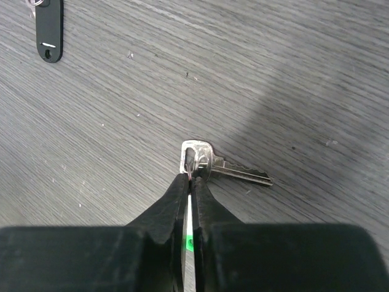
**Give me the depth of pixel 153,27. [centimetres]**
14.4

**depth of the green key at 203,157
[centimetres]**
14.5

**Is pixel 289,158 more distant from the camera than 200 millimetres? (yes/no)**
no

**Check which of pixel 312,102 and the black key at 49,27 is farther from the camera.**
black key at 49,27

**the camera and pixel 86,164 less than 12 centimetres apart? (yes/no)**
no

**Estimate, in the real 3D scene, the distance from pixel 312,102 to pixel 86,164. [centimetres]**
15.9

